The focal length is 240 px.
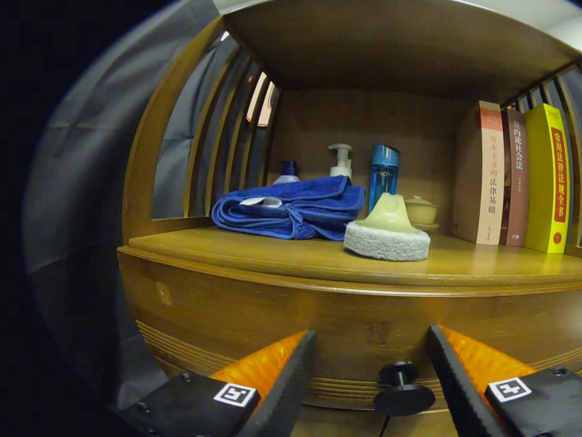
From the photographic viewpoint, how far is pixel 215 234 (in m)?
0.296

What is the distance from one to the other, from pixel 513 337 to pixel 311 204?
0.844 feet

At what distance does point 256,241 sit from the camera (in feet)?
0.861

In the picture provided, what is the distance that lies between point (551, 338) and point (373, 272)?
189 millimetres

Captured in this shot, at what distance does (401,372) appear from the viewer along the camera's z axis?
12.1 centimetres

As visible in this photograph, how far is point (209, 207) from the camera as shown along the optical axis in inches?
14.63

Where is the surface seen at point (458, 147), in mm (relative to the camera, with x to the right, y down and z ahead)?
(346, -190, 413)

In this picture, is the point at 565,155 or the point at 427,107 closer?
the point at 565,155

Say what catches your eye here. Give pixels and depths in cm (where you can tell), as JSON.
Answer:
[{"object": "drawer", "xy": [361, 324], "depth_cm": 14.2}, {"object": "folded blue towel", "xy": [291, 209], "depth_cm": 27.0}, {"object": "small lidded cup", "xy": [421, 211], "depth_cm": 38.8}, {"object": "counter", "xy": [480, 264]}, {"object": "sponge-based scrubber", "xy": [387, 232], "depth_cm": 18.5}, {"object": "blue bottle", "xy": [383, 174], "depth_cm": 43.3}]

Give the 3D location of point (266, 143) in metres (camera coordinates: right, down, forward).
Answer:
(-0.066, -0.195, 0.537)

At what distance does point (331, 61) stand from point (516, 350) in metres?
0.601

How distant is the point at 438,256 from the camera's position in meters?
0.198

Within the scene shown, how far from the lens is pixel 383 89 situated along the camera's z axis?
0.489 m

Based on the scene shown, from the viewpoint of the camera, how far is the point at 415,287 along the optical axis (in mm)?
138

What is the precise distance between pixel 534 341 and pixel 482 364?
0.400 ft

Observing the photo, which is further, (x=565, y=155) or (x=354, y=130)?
(x=354, y=130)

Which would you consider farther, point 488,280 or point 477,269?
point 477,269

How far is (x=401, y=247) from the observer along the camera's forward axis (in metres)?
0.177
